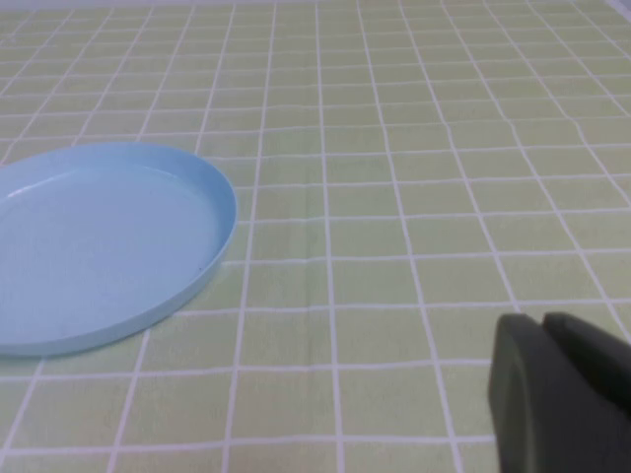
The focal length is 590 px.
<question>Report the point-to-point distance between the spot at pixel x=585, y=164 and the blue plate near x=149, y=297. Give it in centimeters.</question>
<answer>30.7 cm</answer>
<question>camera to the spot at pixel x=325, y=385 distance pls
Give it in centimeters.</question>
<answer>27.4 cm</answer>
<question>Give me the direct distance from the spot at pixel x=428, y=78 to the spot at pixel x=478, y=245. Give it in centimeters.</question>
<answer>23.0 cm</answer>
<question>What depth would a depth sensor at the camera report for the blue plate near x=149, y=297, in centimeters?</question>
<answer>31.7 cm</answer>
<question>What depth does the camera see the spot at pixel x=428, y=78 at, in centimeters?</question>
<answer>52.6 cm</answer>
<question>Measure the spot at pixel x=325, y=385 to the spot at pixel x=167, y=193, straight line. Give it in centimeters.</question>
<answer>18.3 cm</answer>
